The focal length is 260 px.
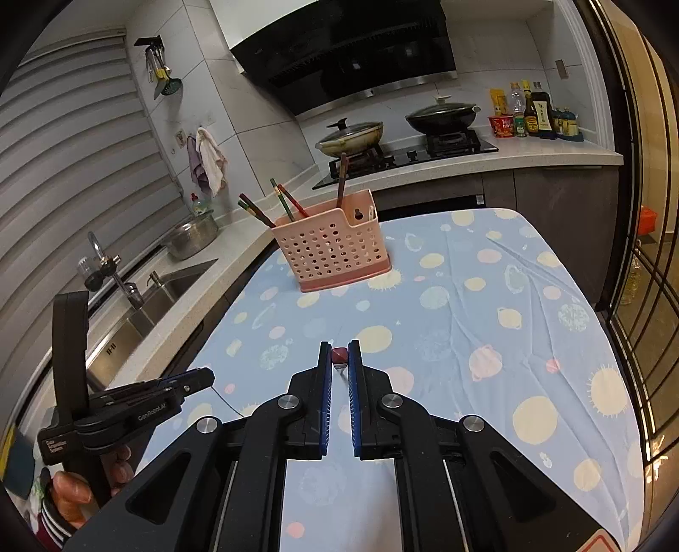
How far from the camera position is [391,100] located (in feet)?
3.603

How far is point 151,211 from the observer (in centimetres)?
94.2

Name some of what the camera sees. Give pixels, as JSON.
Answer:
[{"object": "stove counter", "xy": [552, 155]}]

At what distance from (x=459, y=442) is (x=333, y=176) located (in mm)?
1156

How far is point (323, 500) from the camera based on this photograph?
7.71 inches

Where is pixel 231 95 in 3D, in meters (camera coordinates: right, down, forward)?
(-0.454, -0.790, 0.813)

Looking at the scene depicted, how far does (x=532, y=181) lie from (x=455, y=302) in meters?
0.684

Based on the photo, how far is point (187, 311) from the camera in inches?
20.16

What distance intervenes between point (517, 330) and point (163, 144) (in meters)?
1.495

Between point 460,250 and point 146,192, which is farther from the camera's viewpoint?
point 146,192

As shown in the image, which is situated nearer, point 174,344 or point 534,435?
point 534,435

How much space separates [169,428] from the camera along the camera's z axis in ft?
1.064

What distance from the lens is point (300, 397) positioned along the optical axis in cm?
8.5

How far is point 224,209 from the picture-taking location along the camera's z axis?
3.608ft

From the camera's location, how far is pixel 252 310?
1.727 feet

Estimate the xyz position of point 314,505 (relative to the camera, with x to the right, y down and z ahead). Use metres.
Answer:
(-0.027, 0.219, 0.194)

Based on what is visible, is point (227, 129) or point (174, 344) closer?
point (174, 344)

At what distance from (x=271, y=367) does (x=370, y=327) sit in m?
0.162
